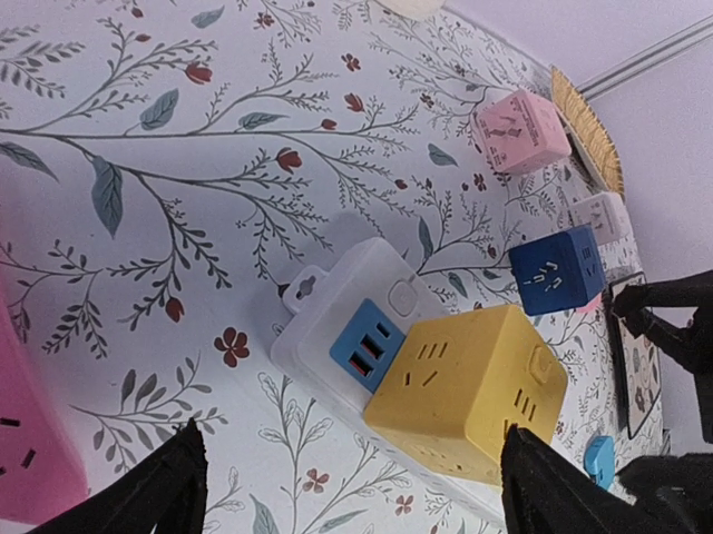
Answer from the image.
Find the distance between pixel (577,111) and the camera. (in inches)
Around 19.0 inches.

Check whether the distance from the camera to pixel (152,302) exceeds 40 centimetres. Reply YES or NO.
NO

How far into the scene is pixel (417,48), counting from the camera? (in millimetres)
It's 306 millimetres away.

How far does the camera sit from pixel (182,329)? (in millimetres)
Approximately 152 millimetres.

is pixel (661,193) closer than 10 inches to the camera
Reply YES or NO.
NO

